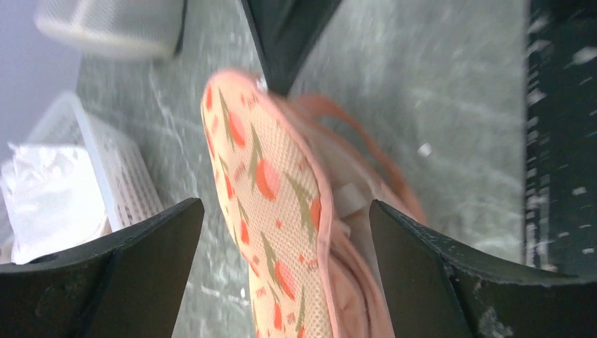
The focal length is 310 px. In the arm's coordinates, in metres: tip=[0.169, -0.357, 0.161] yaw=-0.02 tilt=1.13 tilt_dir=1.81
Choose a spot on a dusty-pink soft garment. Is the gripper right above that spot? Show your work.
Dusty-pink soft garment: at (299, 186)
Where the gripper would land: (319, 210)
Error right in the picture ≈ -0.015 m
Error up in the picture ≈ 0.016 m
Picture right, in the arm's axes = (cos(yaw), sin(yaw)) = (cos(-0.02), sin(-0.02)) = (1.000, -0.020)
Picture up, in the arm's axes = (-sin(yaw), cos(yaw)) = (0.020, 1.000)
Move = error right × picture right + error up × picture up = -0.015 × (1.000, -0.020) + 0.016 × (0.020, 1.000) = (-0.015, 0.016) m
Goal = tip + move = (0.169, -0.357) + (-0.015, 0.016) = (0.154, -0.341) m
Distance to move = √((-0.015)² + 0.016²) = 0.022 m
Lined up (within 0.02 m)? 0.022 ≥ 0.02, so no
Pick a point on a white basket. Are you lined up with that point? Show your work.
White basket: at (67, 126)
Where the gripper would land: (319, 210)
Error right in the picture ≈ -0.390 m
Error up in the picture ≈ 0.120 m
Picture right, in the arm's axes = (cos(yaw), sin(yaw)) = (cos(-0.02), sin(-0.02)) = (1.000, -0.020)
Picture up, in the arm's axes = (-sin(yaw), cos(yaw)) = (0.020, 1.000)
Move = error right × picture right + error up × picture up = -0.390 × (1.000, -0.020) + 0.120 × (0.020, 1.000) = (-0.388, 0.128) m
Goal = tip + move = (0.169, -0.357) + (-0.388, 0.128) = (-0.219, -0.229) m
Distance to move = √((-0.388)² + 0.128²) = 0.409 m
Lined up (within 0.02 m)? 0.409 ≥ 0.02, so no
